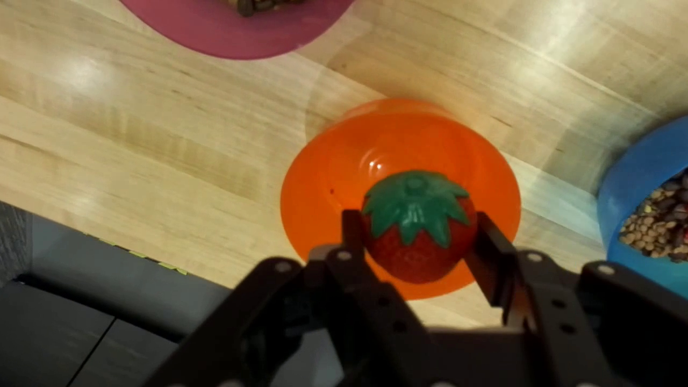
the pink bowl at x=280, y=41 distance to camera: 17.4 centimetres
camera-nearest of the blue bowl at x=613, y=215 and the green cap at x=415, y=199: the green cap
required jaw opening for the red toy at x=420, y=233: 3.9 centimetres
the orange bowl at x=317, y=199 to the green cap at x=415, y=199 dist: 11.2 centimetres
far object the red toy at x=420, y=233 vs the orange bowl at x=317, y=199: the orange bowl
